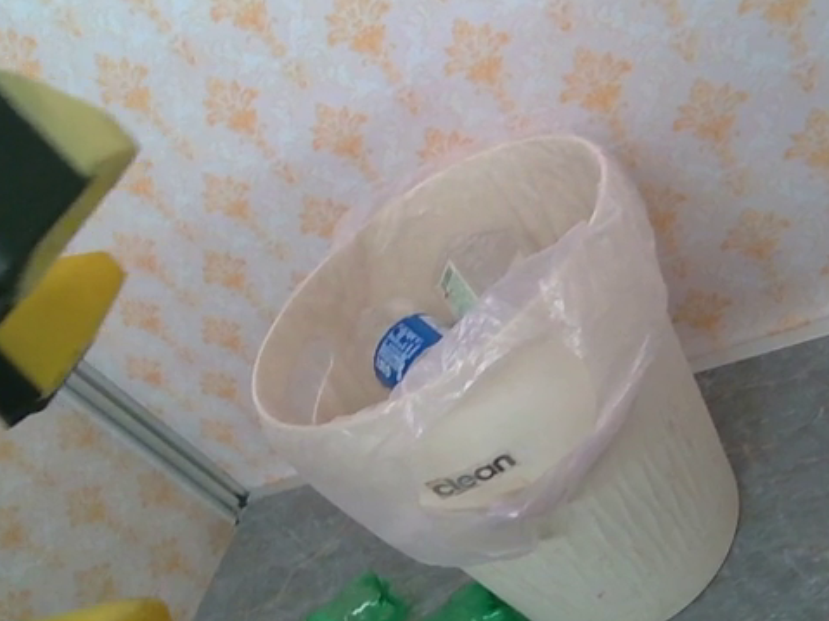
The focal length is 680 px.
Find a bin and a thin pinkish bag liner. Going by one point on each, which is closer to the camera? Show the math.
Bin: pixel (646, 490), depth ~ 42.1 cm
Thin pinkish bag liner: pixel (620, 339), depth ~ 31.8 cm
Depths: 31.8 < 42.1
Closer to the camera: thin pinkish bag liner
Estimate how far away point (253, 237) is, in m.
0.677
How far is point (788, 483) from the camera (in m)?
0.530
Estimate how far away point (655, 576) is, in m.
0.465
